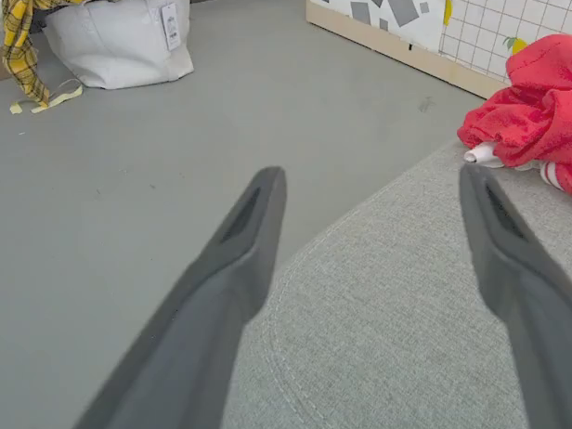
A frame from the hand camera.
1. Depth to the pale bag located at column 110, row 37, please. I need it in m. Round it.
1.11
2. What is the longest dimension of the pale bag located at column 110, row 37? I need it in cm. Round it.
34
